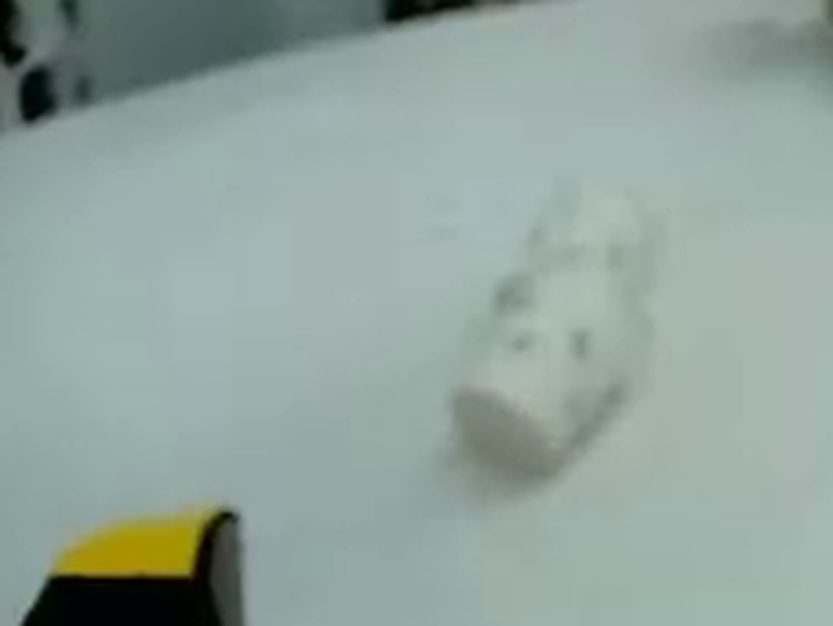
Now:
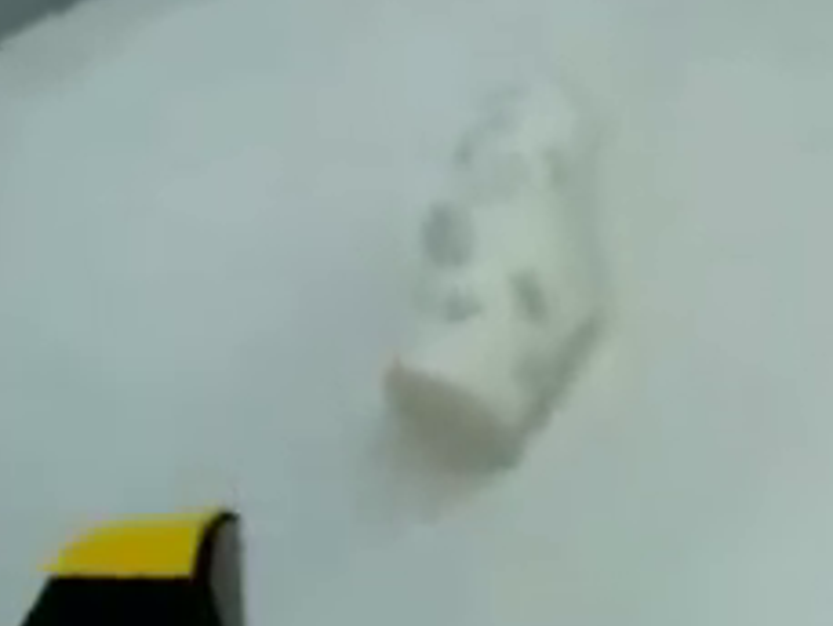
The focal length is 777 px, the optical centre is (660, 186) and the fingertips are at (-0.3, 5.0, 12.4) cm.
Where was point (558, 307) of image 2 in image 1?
[608, 358]
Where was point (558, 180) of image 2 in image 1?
[615, 262]
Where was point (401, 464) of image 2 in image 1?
[454, 470]
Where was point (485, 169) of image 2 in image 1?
[550, 245]
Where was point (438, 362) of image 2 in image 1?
[497, 383]
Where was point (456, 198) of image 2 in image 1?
[522, 270]
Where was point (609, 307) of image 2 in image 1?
[648, 373]
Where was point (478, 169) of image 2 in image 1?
[543, 246]
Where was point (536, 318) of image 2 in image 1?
[587, 360]
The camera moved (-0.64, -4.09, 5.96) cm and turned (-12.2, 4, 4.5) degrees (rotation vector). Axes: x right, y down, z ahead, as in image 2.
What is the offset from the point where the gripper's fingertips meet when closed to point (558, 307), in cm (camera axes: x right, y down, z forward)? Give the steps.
Same point in image 1: (608, 358)
Lens distortion: small
Without the rotation = (608, 358) rotated by (12.2, -4, -4.5) degrees = (562, 196)
Shift in y = 196 − 307 = -111 px
Pixels from centre = 196 − 186 = 10 px
Depth = (focal length × move down − pixels from centre × move ahead) ÷ shift = (777 × (-4.09) − 10 × 5.96) ÷ (-111) = (-3177.93 − 59.6) ÷ (-111) = -3237.53 ÷ (-111) = 29.2 cm
Right of the camera = (x − centre x) × depth ÷ focal length = (558 − 660) × 29.2 ÷ 777 = -3.8 cm
Down from the camera = (y − centre y) × depth ÷ focal length = (307 − 186) × 29.2 ÷ 777 = 4.5 cm
From the fingertips = (right, down, depth) − fingertips = (-3.8, 4.5, 29.2) − (-0.3, 5.0, 12.4) = (-3.5, -0.5, 16.8) cm
Is that point where the fingertips would close? no
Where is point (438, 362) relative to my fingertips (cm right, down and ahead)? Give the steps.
Same point in image 1: (497, 383)
Lens distortion: small
Without the rotation = (497, 383) rotated by (12.2, -4, -4.5) degrees = (455, 229)
Shift in y = 229 − 362 = -133 px
Pixels from centre = 229 − 186 = 43 px
Depth = (focal length × move down − pixels from centre × move ahead) ÷ shift = (777 × (-4.09) − 43 × 5.96) ÷ (-133) = (-3177.93 − 256.28) ÷ (-133) = -3434.21 ÷ (-133) = 25.8 cm
Right of the camera ≈ -7.8 cm
Down from the camera ≈ 6.1 cm
From the fingertips = (right, down, depth) − fingertips = (-7.8, 6.1, 25.8) − (-0.3, 5.0, 12.4) = (-7.5, 1.1, 13.4) cm
Is that point where the fingertips would close? no
